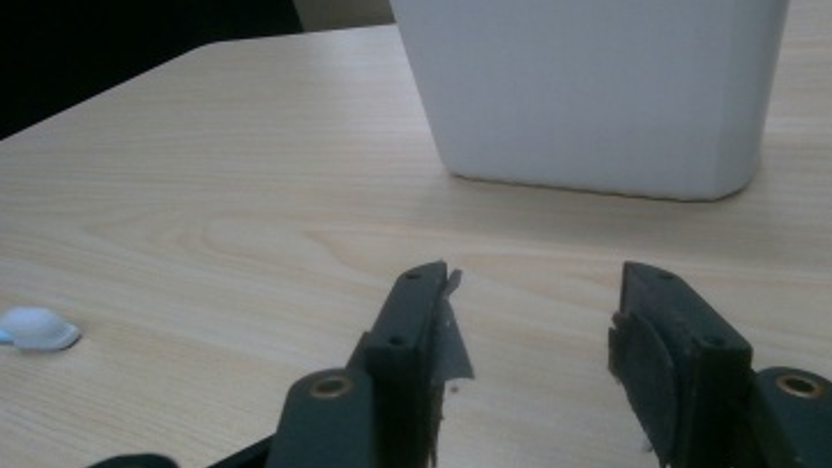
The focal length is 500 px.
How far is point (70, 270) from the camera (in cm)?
25.3
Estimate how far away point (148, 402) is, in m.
0.175
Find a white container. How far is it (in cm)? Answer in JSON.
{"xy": [595, 88], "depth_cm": 18.3}
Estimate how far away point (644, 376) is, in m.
0.088
